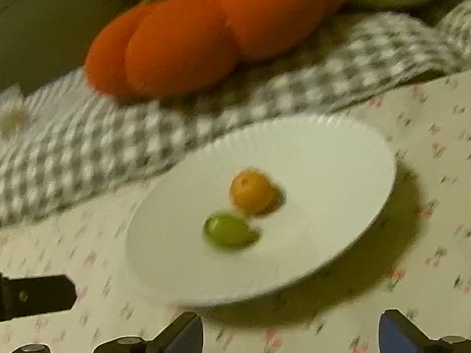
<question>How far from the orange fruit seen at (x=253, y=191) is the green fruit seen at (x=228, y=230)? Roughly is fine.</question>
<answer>approx. 4cm</answer>
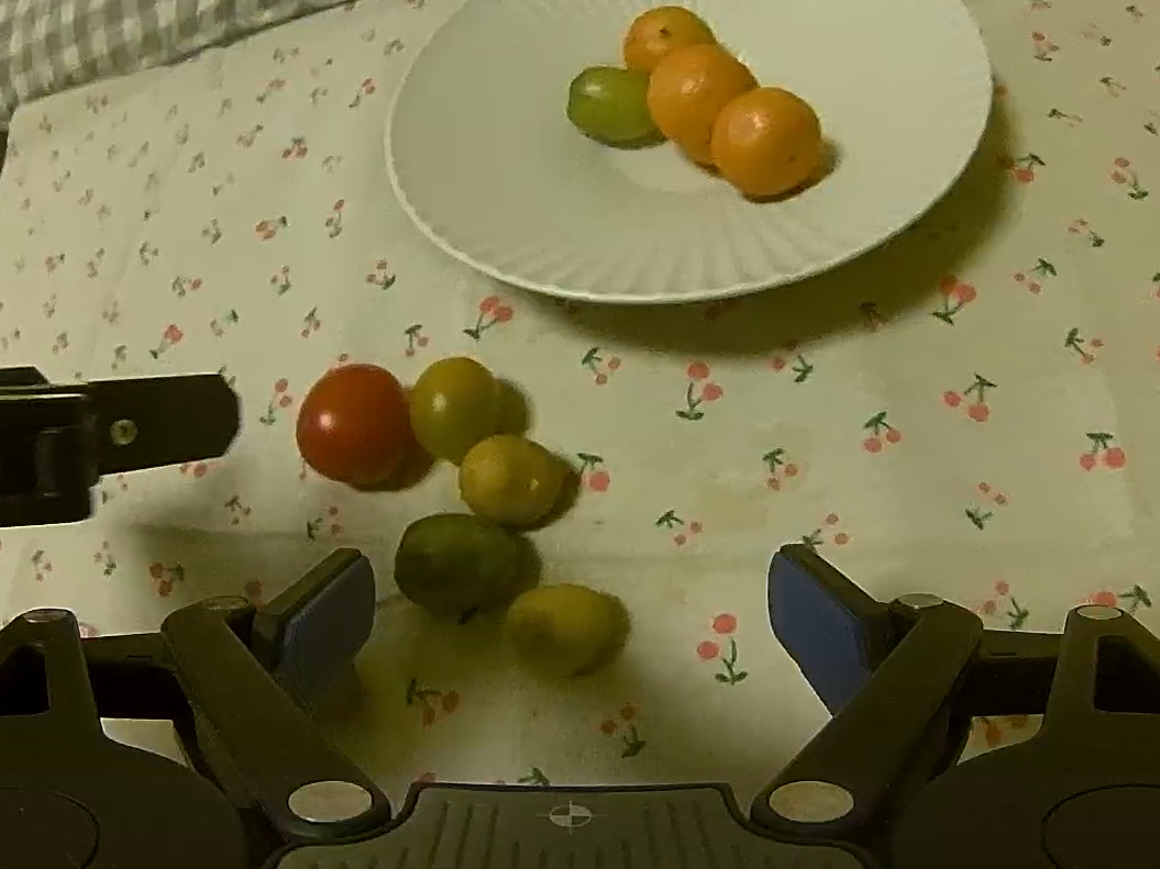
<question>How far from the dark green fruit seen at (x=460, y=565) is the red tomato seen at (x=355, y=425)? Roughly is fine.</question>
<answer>approx. 5cm</answer>
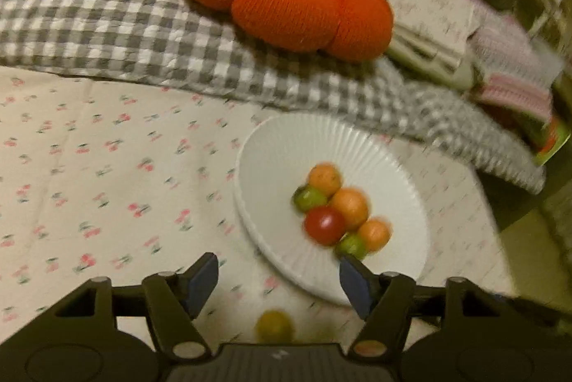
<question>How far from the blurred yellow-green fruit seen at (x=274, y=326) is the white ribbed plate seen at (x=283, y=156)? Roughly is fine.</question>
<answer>approx. 16cm</answer>
